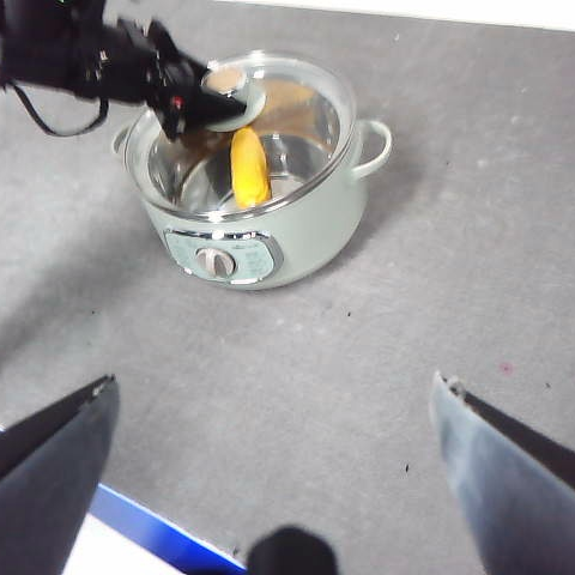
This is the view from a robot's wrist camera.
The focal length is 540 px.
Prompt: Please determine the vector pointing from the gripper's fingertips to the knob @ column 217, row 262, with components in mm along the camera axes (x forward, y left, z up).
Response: (400, 66, 52)

